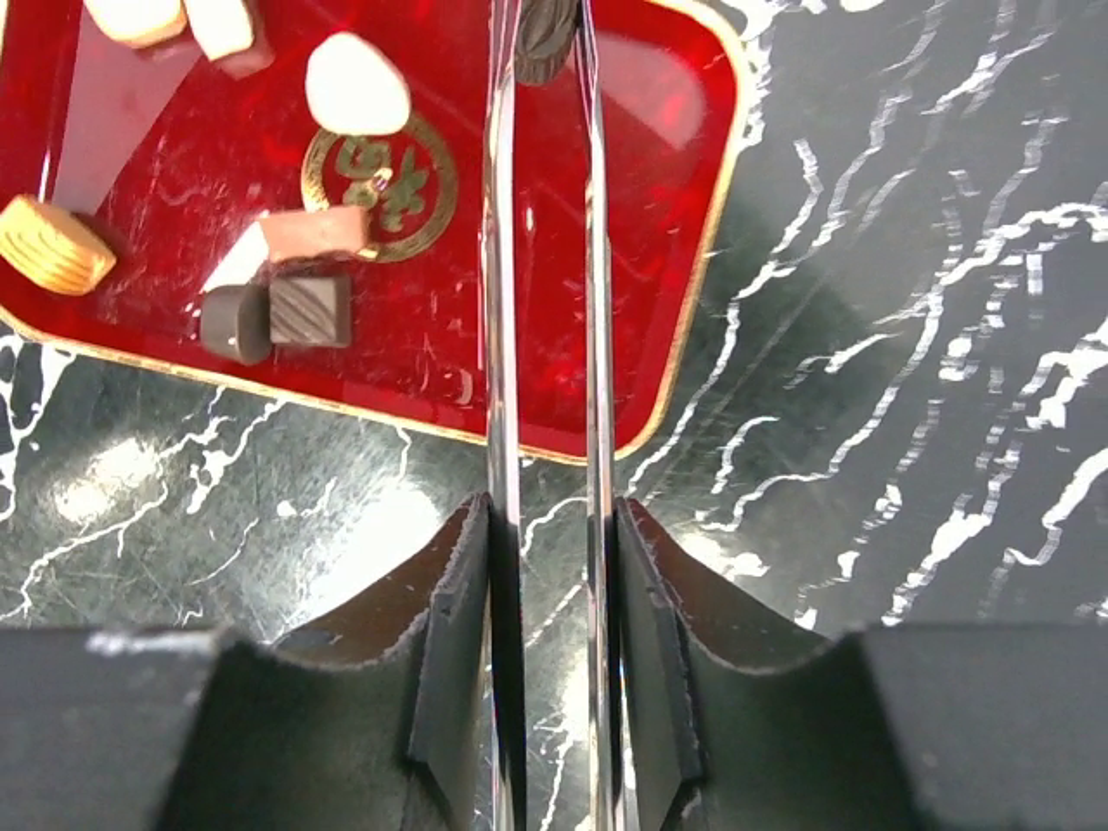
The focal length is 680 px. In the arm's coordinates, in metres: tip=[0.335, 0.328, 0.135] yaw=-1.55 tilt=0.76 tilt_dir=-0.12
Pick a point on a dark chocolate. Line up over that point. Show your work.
Dark chocolate: pixel (309, 307)
Where the gripper would land: (521, 443)
Gap right in the image ≈ -0.074 m
Gap up in the image ≈ 0.051 m
Image right, in the arm's axes = (cos(yaw), sin(yaw)) = (cos(-1.55), sin(-1.55)) = (0.021, -1.000)
Image up, in the arm's axes = (-sin(yaw), cos(yaw)) = (1.000, 0.021)
Move = gap right × image right + gap up × image up = -0.074 × (0.021, -1.000) + 0.051 × (1.000, 0.021) = (0.049, 0.075) m
Goal = tip + move = (0.335, 0.328) + (0.049, 0.075) = (0.384, 0.403) m
Distance to move = √(0.049² + 0.075²) = 0.090 m
Already lined up (within 0.02 m)? 0.090 ≥ 0.02, so no
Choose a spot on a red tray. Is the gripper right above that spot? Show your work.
Red tray: pixel (160, 148)
Where the gripper would land: (521, 443)
Gap right in the image ≈ -0.124 m
Gap up in the image ≈ 0.107 m
Image right, in the arm's axes = (cos(yaw), sin(yaw)) = (cos(-1.55), sin(-1.55)) = (0.021, -1.000)
Image up, in the arm's axes = (-sin(yaw), cos(yaw)) = (1.000, 0.021)
Move = gap right × image right + gap up × image up = -0.124 × (0.021, -1.000) + 0.107 × (1.000, 0.021) = (0.104, 0.126) m
Goal = tip + move = (0.335, 0.328) + (0.104, 0.126) = (0.439, 0.454) m
Distance to move = √(0.104² + 0.126²) = 0.163 m
Lined up (within 0.02 m)? 0.163 ≥ 0.02, so no
